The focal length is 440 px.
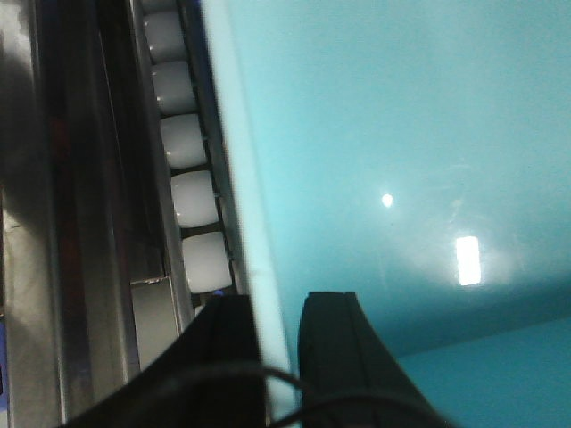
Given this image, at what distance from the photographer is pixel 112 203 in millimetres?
241

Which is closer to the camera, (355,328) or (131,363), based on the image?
(355,328)

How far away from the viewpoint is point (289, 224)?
204 millimetres

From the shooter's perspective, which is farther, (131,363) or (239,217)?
(131,363)

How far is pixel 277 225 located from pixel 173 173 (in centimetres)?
8.1

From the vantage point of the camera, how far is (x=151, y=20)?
27.4 cm

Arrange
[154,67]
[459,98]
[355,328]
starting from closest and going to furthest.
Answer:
1. [355,328]
2. [459,98]
3. [154,67]

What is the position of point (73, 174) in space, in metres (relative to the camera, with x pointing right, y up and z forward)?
(-0.111, 0.011, 0.245)

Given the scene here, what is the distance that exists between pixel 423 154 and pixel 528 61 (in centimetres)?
6.2

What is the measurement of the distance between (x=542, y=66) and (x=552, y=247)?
0.267ft

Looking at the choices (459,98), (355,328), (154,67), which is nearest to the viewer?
(355,328)

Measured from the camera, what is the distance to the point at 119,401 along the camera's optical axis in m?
0.07

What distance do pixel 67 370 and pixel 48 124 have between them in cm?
13.1

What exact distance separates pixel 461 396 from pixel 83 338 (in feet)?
0.59

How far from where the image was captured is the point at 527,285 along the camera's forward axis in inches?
7.90

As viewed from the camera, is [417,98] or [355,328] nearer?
[355,328]

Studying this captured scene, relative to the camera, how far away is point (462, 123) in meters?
0.20

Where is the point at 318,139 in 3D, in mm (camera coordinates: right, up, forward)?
(21, 26, 206)

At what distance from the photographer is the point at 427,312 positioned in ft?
0.66

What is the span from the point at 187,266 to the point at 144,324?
40 mm

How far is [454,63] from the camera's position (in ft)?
0.65

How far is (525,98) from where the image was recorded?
0.652ft

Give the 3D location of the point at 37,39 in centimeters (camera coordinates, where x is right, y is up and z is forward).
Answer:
(-13.7, 9.0, 25.8)
